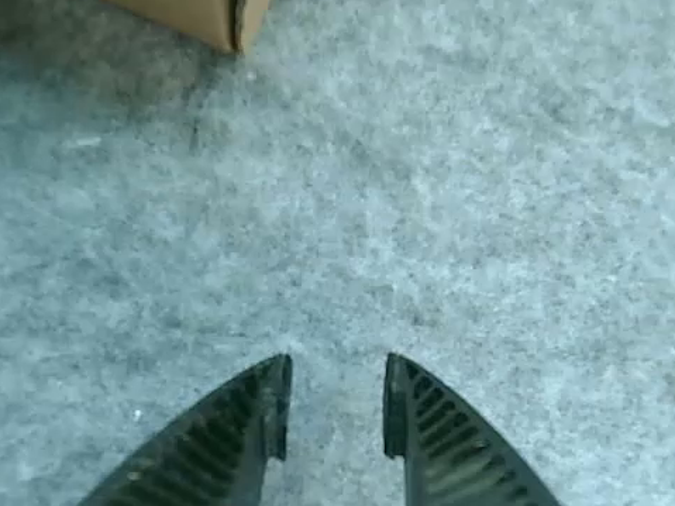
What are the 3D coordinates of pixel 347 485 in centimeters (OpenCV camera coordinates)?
(0.2, 4.8, 13.2)

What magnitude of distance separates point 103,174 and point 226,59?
0.036 meters

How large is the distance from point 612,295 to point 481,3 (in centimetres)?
7.3

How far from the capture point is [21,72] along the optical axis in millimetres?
133

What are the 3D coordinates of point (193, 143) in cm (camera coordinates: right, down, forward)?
(-3.0, -2.3, 13.6)

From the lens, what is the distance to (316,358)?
5.26 inches

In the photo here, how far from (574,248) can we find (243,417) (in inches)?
3.31

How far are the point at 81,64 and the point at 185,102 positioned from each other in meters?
0.022

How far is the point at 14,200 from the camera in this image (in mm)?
130

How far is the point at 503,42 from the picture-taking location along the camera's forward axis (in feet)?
0.481

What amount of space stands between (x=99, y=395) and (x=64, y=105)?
60mm

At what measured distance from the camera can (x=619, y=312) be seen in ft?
0.468

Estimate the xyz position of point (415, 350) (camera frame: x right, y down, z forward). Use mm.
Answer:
(17, 21, 137)

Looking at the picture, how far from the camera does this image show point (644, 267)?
145mm

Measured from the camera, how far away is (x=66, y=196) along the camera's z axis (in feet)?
0.430

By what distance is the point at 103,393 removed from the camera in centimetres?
12.8

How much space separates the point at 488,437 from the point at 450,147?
0.225ft

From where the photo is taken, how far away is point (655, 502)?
140 millimetres
